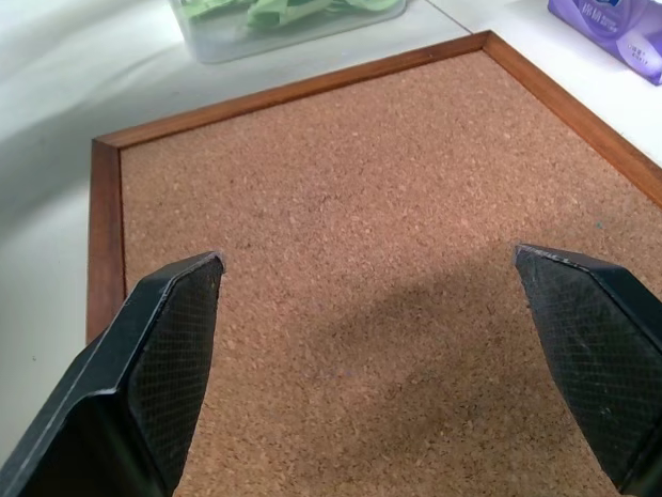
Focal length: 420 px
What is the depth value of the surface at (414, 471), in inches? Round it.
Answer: I'd say 6 inches.
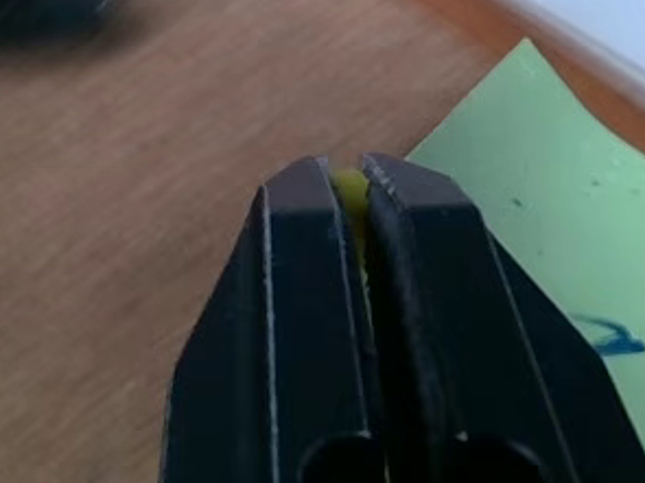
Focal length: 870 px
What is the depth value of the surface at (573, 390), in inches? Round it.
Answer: I'd say 3 inches.
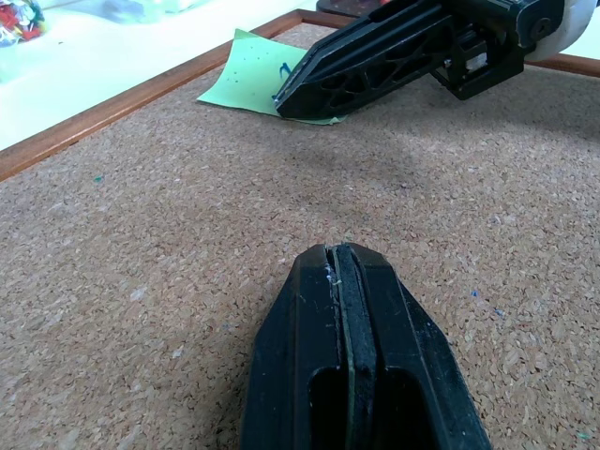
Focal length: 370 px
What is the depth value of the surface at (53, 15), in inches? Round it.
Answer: I'd say 13 inches.
